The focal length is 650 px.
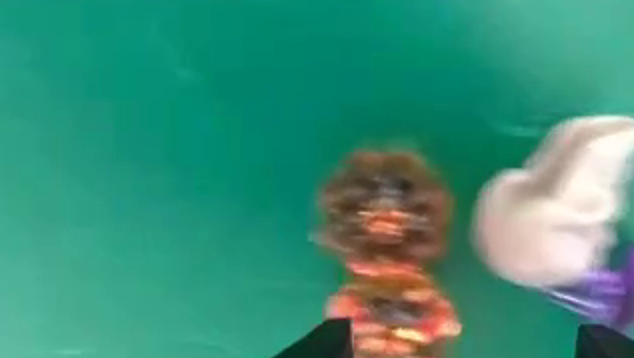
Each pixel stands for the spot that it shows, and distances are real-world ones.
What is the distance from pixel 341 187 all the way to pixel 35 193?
2.12 inches

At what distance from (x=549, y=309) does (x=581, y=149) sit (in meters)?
0.036

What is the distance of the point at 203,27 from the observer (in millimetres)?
111

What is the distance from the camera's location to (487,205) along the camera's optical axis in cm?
10.5

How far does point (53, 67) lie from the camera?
116mm

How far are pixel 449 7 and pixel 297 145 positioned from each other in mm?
34

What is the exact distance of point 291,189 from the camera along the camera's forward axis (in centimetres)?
11.7

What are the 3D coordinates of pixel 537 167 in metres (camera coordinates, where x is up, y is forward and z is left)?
(0.002, 0.105, -0.036)

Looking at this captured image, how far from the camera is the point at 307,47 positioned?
0.110 m

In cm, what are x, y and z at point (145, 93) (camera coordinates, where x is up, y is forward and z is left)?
(1.4, 11.5, 2.8)

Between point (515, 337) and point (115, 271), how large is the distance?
7.6 centimetres

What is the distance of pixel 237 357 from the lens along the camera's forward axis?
0.415ft

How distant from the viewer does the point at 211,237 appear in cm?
12.0

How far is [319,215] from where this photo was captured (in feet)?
0.384

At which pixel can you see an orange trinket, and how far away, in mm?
[387,267], 112 mm

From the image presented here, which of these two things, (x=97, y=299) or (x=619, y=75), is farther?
(x=97, y=299)
